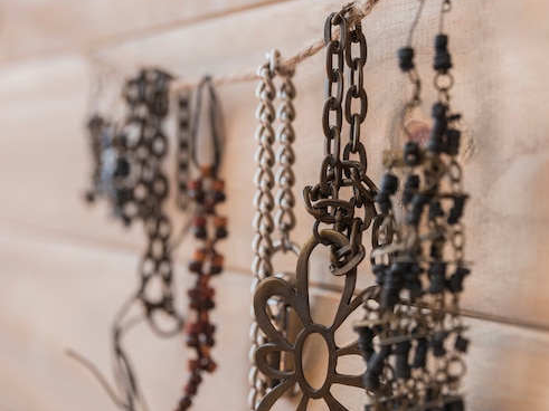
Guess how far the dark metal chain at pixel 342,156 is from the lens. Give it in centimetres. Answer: Around 65.0 cm
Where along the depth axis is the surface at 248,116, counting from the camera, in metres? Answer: Around 0.797 m
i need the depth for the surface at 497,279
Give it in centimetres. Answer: Around 61.5 cm
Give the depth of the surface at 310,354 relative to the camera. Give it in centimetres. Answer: Around 71.3 cm
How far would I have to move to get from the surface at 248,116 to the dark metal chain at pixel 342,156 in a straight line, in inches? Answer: Around 6.6 in
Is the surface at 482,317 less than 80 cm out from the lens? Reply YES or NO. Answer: YES
